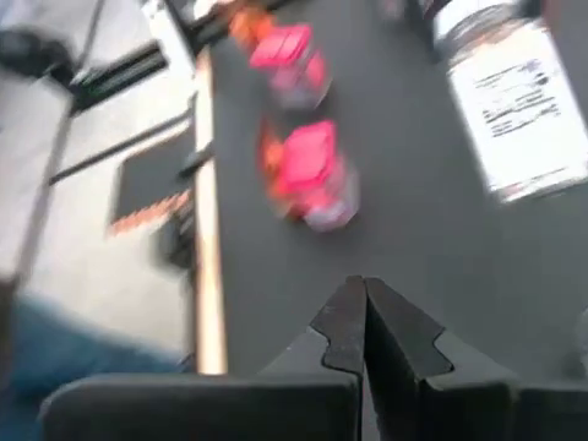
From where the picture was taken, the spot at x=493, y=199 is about 359 millimetres away.
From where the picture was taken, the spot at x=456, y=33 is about 181 millimetres away.
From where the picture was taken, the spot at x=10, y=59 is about 697 millimetres away.
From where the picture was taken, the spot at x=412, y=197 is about 399 millimetres away.
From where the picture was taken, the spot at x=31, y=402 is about 714 millimetres away.
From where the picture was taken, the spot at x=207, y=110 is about 631 millimetres away.
